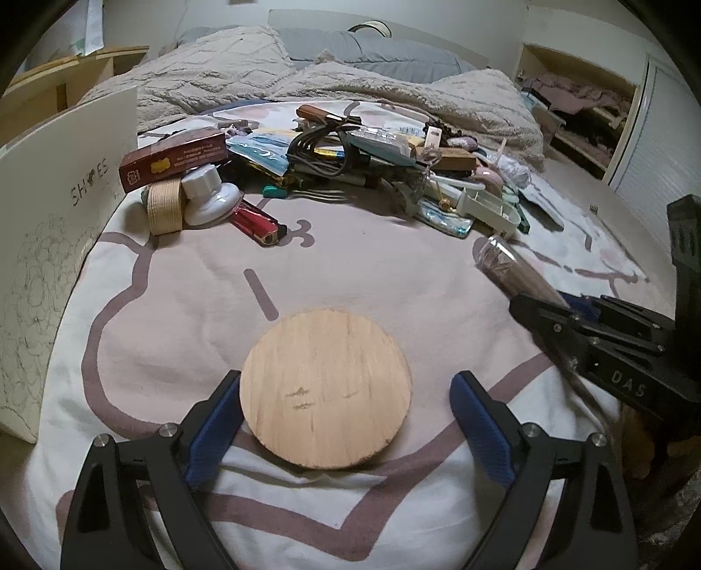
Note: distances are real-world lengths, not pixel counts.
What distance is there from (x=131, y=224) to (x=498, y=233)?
0.317 metres

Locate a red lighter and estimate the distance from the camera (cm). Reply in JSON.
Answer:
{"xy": [259, 224], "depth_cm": 17.1}

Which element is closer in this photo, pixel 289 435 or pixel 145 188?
pixel 289 435

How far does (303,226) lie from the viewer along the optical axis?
0.186 metres

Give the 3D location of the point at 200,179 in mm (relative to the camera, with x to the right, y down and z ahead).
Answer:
(-107, -88, 159)

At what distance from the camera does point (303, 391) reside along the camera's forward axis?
9.3 cm

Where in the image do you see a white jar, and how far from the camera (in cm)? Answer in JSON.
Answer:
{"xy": [210, 195], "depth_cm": 17.2}

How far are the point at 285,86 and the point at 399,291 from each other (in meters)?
0.611

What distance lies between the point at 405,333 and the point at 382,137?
0.674 feet

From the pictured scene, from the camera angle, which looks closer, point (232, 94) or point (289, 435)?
point (289, 435)

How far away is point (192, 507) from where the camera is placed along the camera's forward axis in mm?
40

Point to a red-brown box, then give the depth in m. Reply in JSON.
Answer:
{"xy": [175, 160], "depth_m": 0.149}

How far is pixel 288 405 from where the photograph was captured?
0.294ft

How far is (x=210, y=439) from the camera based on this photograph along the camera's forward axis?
0.072m

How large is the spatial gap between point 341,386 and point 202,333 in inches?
2.88

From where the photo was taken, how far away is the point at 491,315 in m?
0.143

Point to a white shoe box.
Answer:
(53, 246)

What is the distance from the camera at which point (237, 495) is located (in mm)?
71

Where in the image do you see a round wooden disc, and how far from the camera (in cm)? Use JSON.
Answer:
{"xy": [327, 388], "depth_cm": 9.4}

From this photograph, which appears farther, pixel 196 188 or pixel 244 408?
pixel 196 188

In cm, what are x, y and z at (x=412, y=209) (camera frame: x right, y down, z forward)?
(5.2, -7.3, 20.3)

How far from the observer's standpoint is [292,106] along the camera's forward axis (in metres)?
0.400
